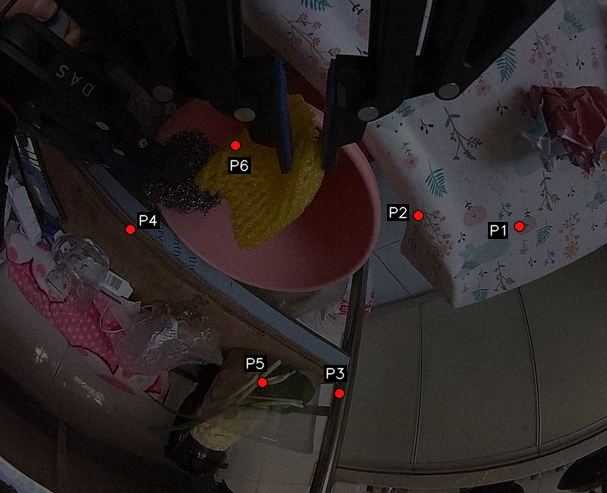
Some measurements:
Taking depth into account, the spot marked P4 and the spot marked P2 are 297 mm apart.
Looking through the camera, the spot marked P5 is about 376 mm away.
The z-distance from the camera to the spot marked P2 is 196 mm.
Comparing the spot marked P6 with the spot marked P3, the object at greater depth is the spot marked P3.
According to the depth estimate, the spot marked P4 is 258 mm from the camera.
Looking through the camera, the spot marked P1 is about 178 mm away.
